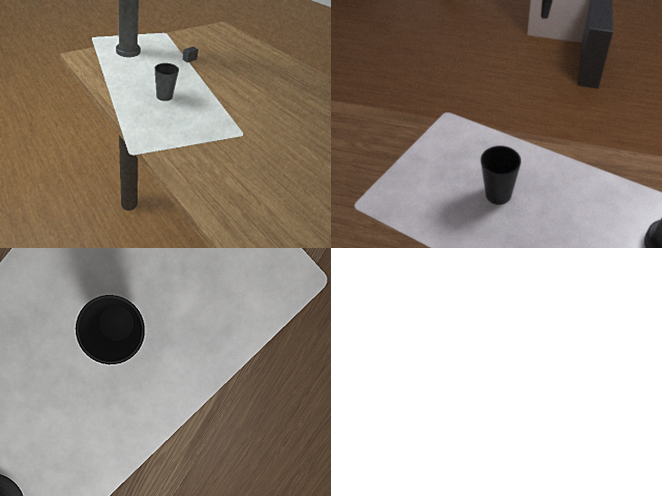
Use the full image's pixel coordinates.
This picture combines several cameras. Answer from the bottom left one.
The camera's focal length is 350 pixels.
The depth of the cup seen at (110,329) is 44.2 cm.
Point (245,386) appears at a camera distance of 143.3 cm.
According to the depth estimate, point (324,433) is 149.7 cm from the camera.
